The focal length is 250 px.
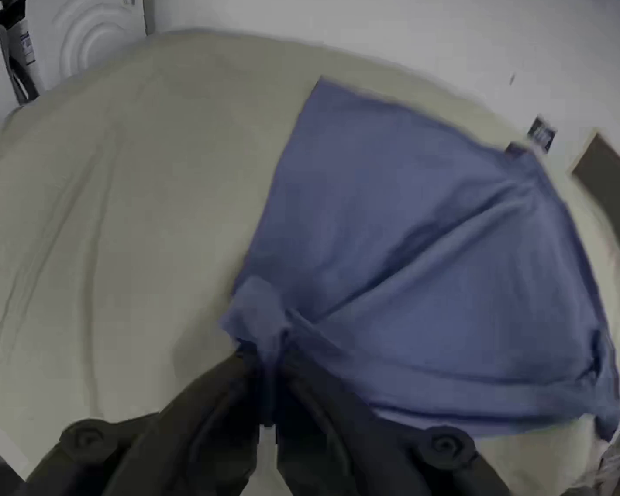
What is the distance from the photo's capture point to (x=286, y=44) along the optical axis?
2.027ft

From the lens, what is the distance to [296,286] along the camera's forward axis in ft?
0.52

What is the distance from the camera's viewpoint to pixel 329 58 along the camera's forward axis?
550 mm

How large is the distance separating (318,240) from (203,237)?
0.262ft

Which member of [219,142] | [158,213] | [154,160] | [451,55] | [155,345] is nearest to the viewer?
[155,345]

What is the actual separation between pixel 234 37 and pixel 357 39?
0.46 m

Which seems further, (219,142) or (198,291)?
(219,142)

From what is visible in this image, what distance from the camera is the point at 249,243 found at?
0.16m

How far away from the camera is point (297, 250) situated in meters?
0.17

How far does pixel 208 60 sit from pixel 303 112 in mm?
300

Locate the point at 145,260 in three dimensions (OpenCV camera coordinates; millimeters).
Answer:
(-107, 9, 137)

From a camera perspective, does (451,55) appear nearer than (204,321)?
No

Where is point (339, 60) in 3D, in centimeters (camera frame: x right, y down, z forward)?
(10.4, -52.7, 57.0)

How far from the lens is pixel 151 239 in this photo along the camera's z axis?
0.14 metres

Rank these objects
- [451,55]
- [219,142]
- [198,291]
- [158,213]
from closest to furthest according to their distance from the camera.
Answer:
[198,291], [158,213], [219,142], [451,55]

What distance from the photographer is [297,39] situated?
750 mm

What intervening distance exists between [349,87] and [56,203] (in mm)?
456

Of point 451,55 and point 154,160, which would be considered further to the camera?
point 451,55

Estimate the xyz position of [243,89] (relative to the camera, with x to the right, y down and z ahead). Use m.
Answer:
(-0.089, -0.229, 0.299)

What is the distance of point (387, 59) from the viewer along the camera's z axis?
76.1 centimetres

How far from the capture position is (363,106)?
32.0cm

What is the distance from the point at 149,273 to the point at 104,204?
0.08 meters

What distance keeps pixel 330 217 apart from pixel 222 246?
0.277 feet
